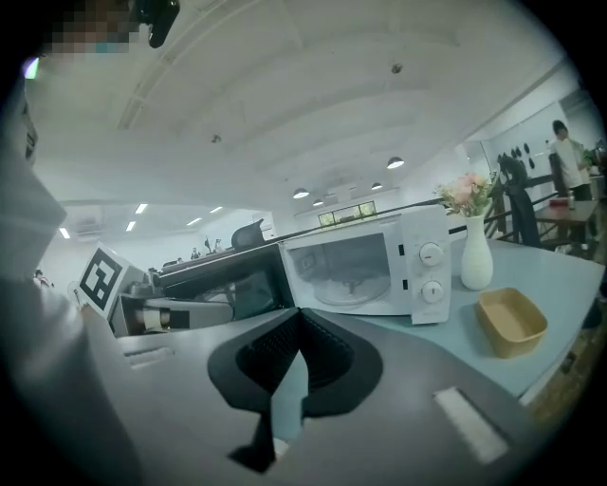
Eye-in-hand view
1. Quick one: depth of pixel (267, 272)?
Approximately 40.5 cm.
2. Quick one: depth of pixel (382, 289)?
Approximately 35.6 cm.
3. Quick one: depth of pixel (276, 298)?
Approximately 41.3 cm.
